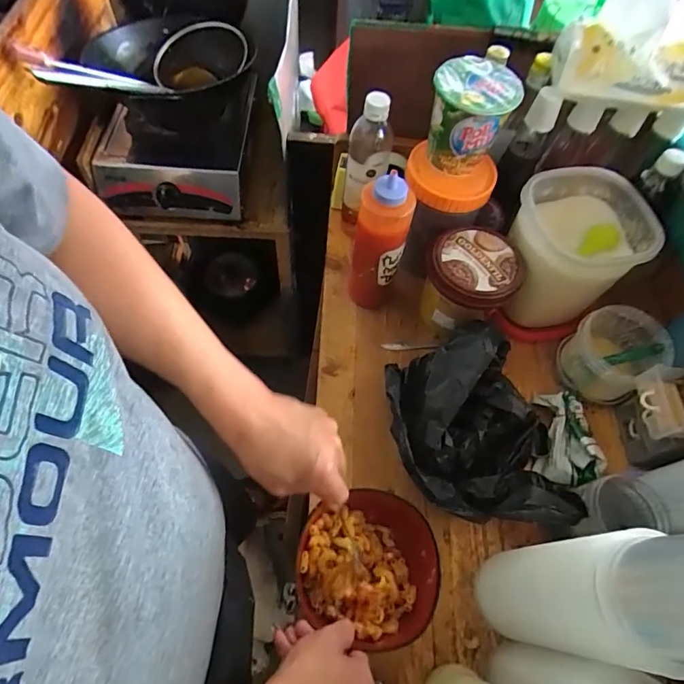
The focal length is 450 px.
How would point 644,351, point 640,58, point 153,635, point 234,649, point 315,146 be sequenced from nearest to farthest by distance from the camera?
point 153,635, point 234,649, point 640,58, point 644,351, point 315,146

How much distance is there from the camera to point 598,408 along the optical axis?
26.01 inches

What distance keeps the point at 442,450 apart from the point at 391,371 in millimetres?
123

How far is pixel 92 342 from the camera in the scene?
23.5 centimetres

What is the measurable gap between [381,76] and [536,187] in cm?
30.1

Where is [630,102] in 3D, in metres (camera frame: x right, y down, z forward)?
(0.344, -0.286, 0.536)

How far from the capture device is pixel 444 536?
22.03 inches

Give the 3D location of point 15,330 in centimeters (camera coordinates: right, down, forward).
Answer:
(-14.1, -0.5, 19.4)

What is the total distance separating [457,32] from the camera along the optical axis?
0.57 meters

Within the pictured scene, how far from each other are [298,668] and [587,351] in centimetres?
52.3

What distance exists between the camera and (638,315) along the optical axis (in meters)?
0.62

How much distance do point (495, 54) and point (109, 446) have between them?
62.8cm

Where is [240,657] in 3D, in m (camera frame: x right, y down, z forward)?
(-0.095, 0.294, 0.418)

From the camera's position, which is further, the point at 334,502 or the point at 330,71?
the point at 330,71

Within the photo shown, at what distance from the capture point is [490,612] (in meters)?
0.50

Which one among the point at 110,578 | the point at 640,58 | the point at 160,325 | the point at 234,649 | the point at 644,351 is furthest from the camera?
the point at 644,351

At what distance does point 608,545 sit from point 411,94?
690 millimetres

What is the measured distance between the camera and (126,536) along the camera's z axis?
23.7 cm

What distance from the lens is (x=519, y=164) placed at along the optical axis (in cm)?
63.4

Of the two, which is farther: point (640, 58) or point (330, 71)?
point (330, 71)

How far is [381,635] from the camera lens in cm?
46.7

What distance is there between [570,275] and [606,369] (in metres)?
0.13

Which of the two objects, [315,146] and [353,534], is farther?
[315,146]
